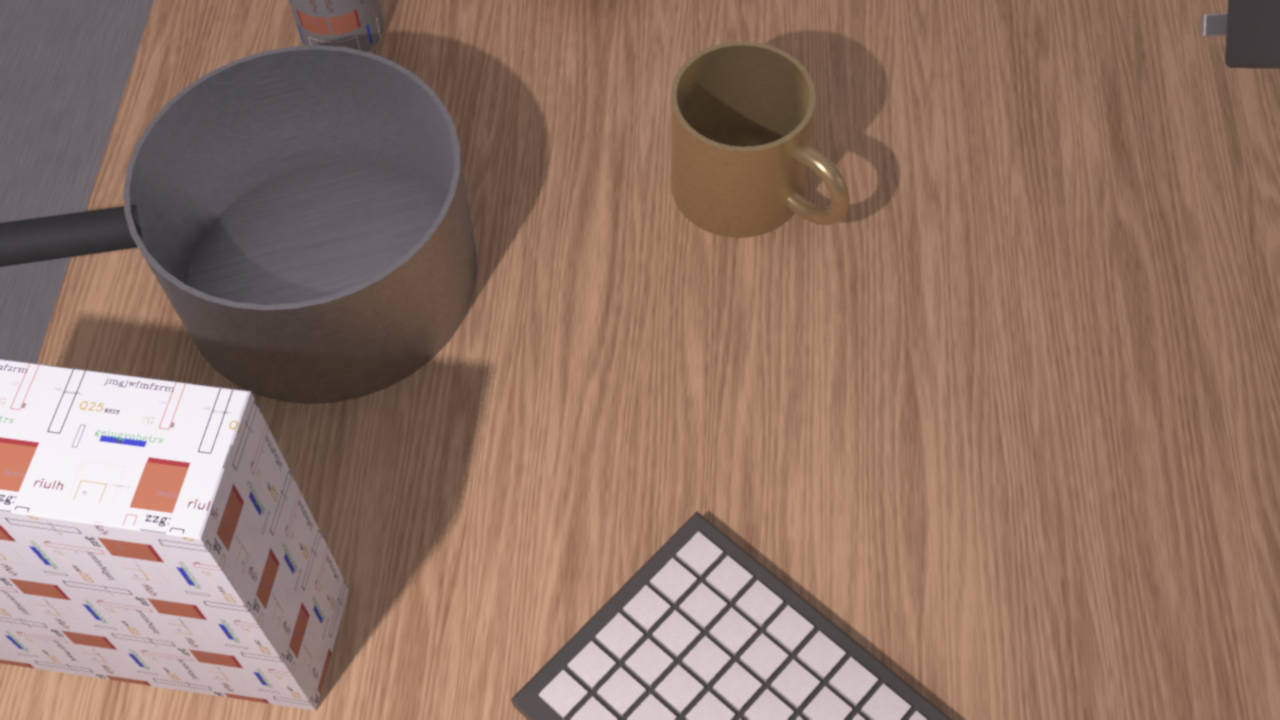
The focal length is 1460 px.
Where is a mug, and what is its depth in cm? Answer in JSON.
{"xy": [747, 114], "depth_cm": 84.8}
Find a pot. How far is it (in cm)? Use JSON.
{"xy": [294, 222], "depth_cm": 83.4}
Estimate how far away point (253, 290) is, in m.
0.810
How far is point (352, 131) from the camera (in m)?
0.834
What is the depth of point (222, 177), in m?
0.824
